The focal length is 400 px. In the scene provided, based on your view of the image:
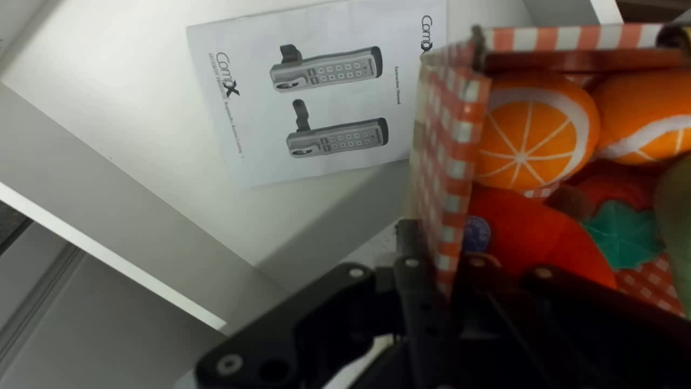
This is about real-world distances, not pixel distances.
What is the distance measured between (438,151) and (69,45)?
32.5 cm

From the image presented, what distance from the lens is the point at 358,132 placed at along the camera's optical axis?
0.366 m

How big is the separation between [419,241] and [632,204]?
4.24 inches

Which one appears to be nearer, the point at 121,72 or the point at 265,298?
the point at 121,72

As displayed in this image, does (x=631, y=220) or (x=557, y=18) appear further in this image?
(x=557, y=18)

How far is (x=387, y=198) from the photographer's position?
16.15 inches

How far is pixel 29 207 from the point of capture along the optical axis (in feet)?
0.895

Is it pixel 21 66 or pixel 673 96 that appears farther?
pixel 21 66

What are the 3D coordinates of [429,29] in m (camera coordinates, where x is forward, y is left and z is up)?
(0.326, -0.068, 0.136)

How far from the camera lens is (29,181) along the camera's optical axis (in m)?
0.280

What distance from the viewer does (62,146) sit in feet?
1.065

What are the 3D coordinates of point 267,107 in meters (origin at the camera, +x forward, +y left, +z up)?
(0.348, 0.070, 0.077)

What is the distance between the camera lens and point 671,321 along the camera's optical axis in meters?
0.099

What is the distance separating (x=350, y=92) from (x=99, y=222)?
228 mm

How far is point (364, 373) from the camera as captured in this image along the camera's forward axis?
8.6 centimetres

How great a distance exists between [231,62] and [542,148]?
260mm

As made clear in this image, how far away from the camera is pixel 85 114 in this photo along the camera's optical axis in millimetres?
336
